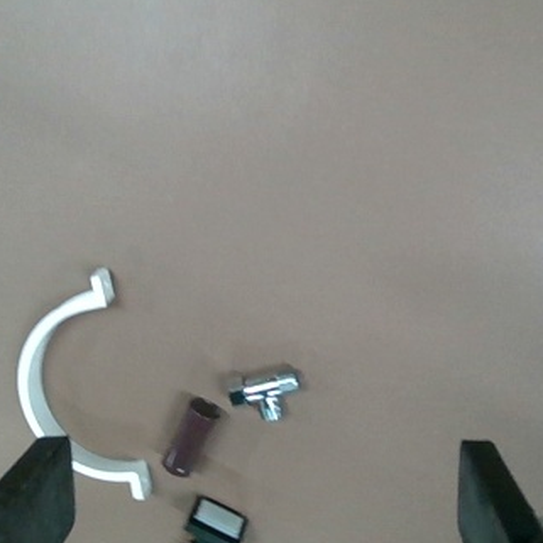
Sideways adjustment for the white-capped button located at [210, 530] (mm)? Roughly is fine. Tell me briefly.
=> It comes to 71 millimetres left.
How far does the camera sit from the white-capped button located at [210, 530] (mm)? Roughly is fine. Tell me briefly.
=> It's roughly 550 millimetres from the lens.
